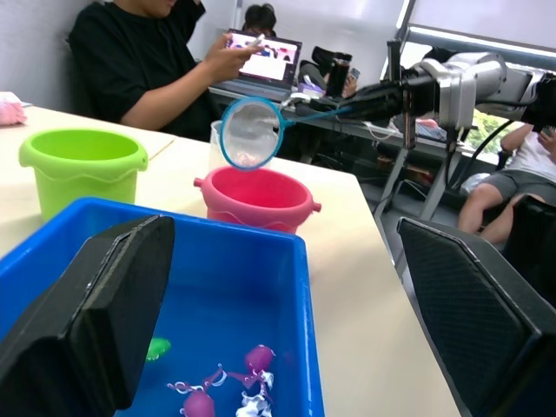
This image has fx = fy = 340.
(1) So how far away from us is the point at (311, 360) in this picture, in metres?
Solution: 0.195 m
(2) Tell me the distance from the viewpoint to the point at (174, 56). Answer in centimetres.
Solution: 97.1 cm
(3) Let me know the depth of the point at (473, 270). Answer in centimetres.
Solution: 6.6 cm
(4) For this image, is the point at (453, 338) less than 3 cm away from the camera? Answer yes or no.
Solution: no
